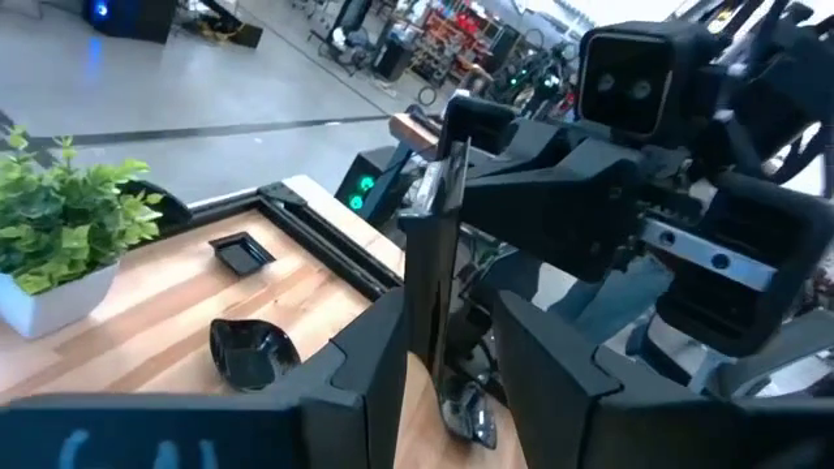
on the wrist cam picture how far up or down is the glossy black round mini plate at 256,357 from where the fingers aim
(a) up 20.3 centimeters (b) down 20.3 centimeters
=> (b) down 20.3 centimeters
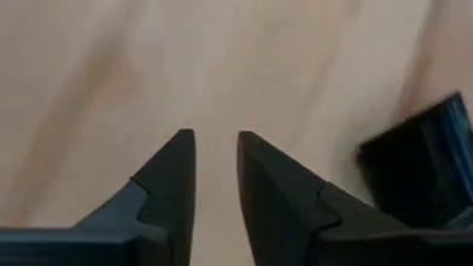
on the wrist cam picture how far up or down is the small square black dish at 420,160 from where the fingers aim
(a) up 3.2 centimeters (b) down 3.2 centimeters
=> (b) down 3.2 centimeters
